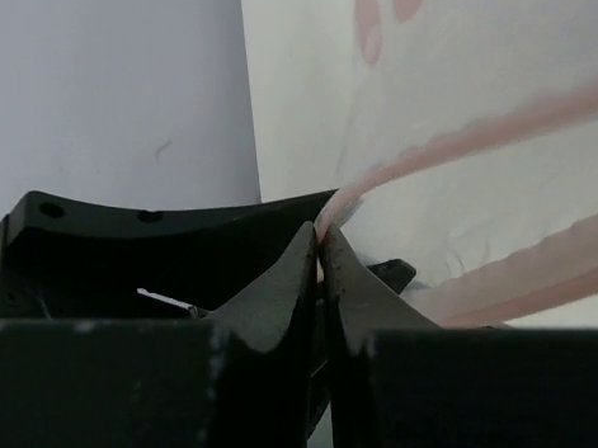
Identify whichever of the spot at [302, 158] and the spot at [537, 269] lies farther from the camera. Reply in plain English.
Looks like the spot at [302, 158].
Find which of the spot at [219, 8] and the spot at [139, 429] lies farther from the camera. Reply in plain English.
The spot at [219, 8] is further.
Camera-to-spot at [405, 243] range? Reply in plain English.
About 445 millimeters.
